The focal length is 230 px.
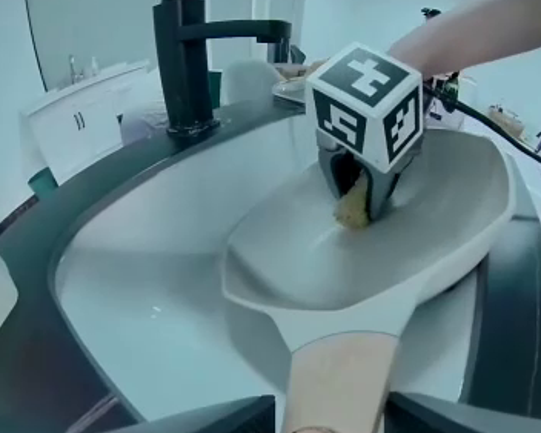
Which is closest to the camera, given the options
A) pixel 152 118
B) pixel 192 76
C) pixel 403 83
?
pixel 403 83

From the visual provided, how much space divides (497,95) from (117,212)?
4.629m

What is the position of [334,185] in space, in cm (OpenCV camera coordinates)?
(7.9, -4.2, 29.0)

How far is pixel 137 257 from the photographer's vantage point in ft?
0.697

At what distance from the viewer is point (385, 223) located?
0.260m

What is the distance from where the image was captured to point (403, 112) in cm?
15.7

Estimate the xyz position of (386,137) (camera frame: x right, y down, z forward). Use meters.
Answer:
(0.081, -0.062, 0.158)

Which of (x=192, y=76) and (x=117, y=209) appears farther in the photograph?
(x=192, y=76)

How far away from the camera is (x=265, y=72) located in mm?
1121

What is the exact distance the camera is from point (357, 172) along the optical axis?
0.288m

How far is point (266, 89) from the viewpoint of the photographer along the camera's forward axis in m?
1.132

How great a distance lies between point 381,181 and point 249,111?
0.717 feet

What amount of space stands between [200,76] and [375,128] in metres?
0.203

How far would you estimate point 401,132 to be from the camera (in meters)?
0.166

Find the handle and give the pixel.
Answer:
(332, 392)

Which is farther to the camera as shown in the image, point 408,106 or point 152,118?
point 152,118

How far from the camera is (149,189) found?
0.731ft

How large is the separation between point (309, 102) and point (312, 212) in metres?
0.161
